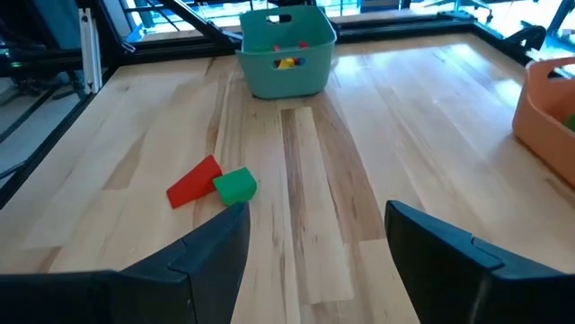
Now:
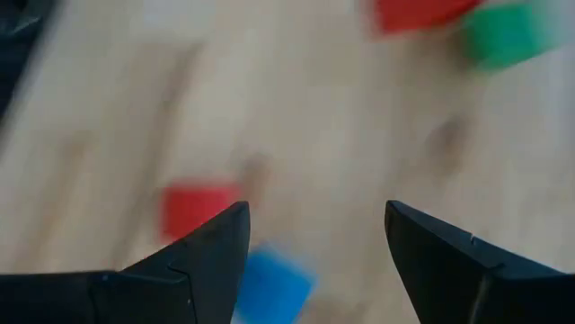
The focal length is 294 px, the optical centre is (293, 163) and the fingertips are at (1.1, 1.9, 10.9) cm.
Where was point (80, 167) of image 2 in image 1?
out of view
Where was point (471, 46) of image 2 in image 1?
[221, 198]
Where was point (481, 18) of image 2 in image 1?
[217, 182]
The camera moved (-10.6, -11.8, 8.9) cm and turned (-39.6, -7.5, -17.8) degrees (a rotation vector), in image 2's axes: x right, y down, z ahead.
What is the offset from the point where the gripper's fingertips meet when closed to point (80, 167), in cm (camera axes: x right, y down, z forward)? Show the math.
In image 1: out of view, so can't triangulate
Depth ≈ 16.3 cm
Right of the camera ≈ -12.0 cm
Down from the camera ≈ 0.3 cm
Offset = (right, down, depth) − fingertips = (-12.0, 0.3, 16.3) − (1.1, 1.9, 10.9) = (-13.1, -1.6, 5.4) cm
Would the fingertips close on that exact spot? no
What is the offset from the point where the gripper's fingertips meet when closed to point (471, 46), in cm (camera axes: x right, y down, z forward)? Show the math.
In image 1: (221, 198)
Lens distortion: small
Without the rotation = (221, 198) rotated by (39.6, 7.5, 17.8) degrees = (279, -45)
Shift in x = 279 − 471 = -192 px
Pixels from centre = 279 − 293 = -14 px
Depth = (focal length × move right − pixels from centre × move ahead) / shift = (294 × (-10.6) − (-14) × 8.9) / (-192) = (-3116.4 − (-124.6)) / (-192) = -2991.8 / (-192) = 15.6 cm
Right of the camera ≈ 9.6 cm
Down from the camera ≈ -6.3 cm
Offset = (right, down, depth) − fingertips = (9.6, -6.3, 15.6) − (1.1, 1.9, 10.9) = (8.5, -8.2, 4.7) cm
Would the fingertips close on that exact spot? no
